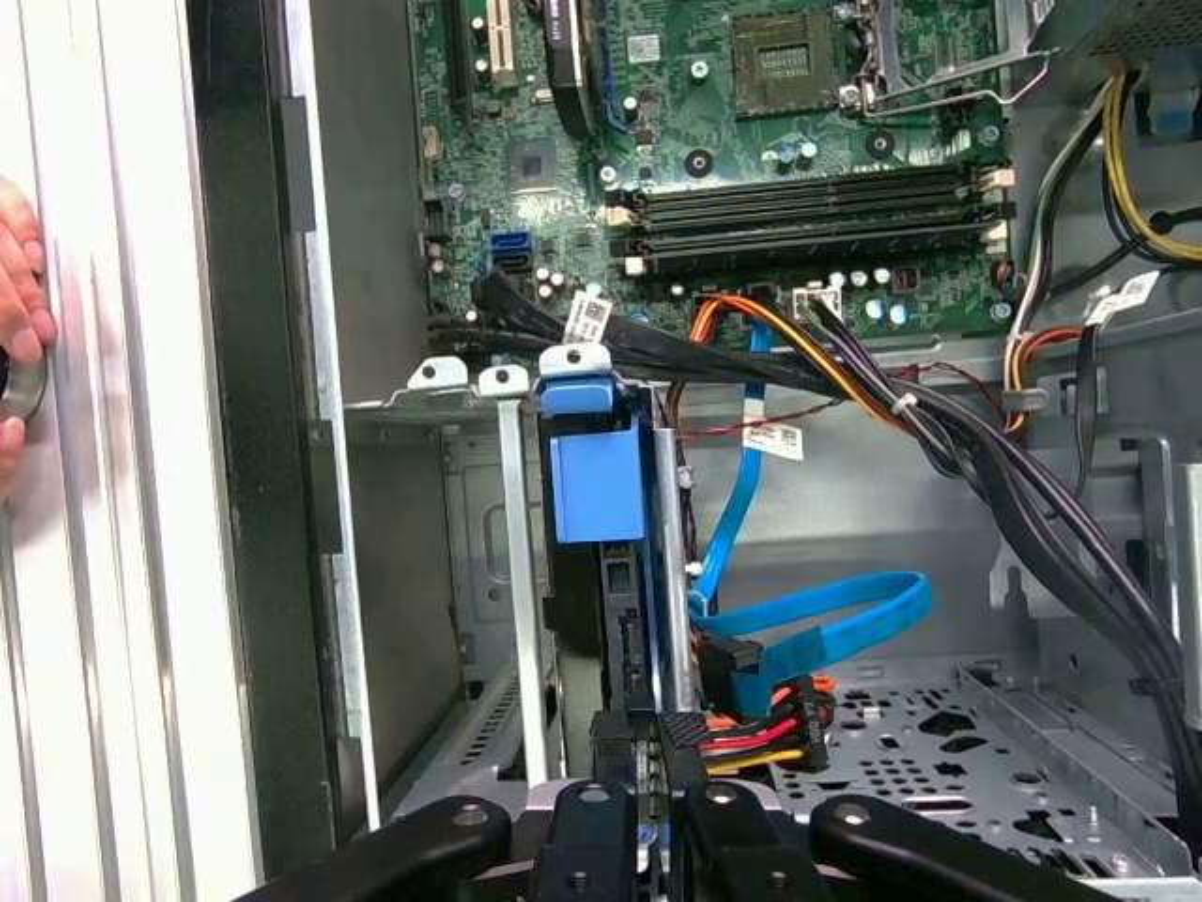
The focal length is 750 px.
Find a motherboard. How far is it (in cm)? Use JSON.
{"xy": [648, 155], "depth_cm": 31.7}
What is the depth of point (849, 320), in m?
0.311
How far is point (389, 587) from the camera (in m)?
0.254
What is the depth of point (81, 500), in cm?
36.6
